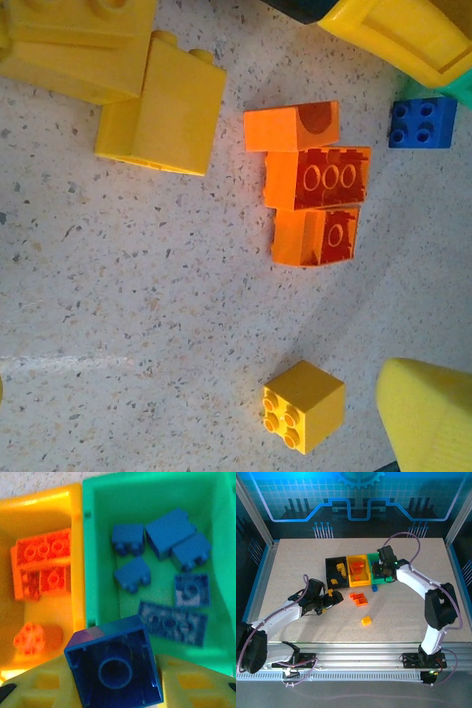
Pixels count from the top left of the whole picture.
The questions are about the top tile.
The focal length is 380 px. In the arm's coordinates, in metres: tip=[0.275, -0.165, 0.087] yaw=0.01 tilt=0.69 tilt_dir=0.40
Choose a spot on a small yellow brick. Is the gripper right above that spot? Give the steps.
Small yellow brick: at (304, 404)
Where the gripper would land: (73, 286)
Gap right in the image ~ 0.122 m
Gap up in the image ~ -0.092 m
Image right, in the arm's axes = (cos(yaw), sin(yaw)) = (cos(0.01), sin(0.01)) = (1.000, 0.010)
Image up, in the arm's axes = (-sin(yaw), cos(yaw)) = (-0.010, 1.000)
Move = gap right * image right + gap up * image up = 0.122 * (1.000, 0.010) + (-0.092) * (-0.010, 1.000) = (0.123, -0.091) m
Target = tip + move = (0.275, -0.165) + (0.123, -0.091) = (0.398, -0.256) m
Distance to move = sqrt(0.123**2 + (-0.091)**2) = 0.153 m
Lined up (within 0.02 m)? 0.153 >= 0.02, so no
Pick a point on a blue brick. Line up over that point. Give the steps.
Blue brick: at (423, 122)
Where the gripper would land: (73, 286)
Gap right in the image ~ 0.228 m
Gap up in the image ~ 0.070 m
Image right, in the arm's axes = (cos(yaw), sin(yaw)) = (cos(0.01), sin(0.01)) = (1.000, 0.010)
Image up, in the arm's axes = (-sin(yaw), cos(yaw)) = (-0.010, 1.000)
Move = gap right * image right + gap up * image up = 0.228 * (1.000, 0.010) + 0.070 * (-0.010, 1.000) = (0.227, 0.072) m
Target = tip + move = (0.275, -0.165) + (0.227, 0.072) = (0.502, -0.093) m
Distance to move = sqrt(0.227**2 + 0.072**2) = 0.238 m
Already lined up (within 0.02 m)? 0.238 >= 0.02, so no
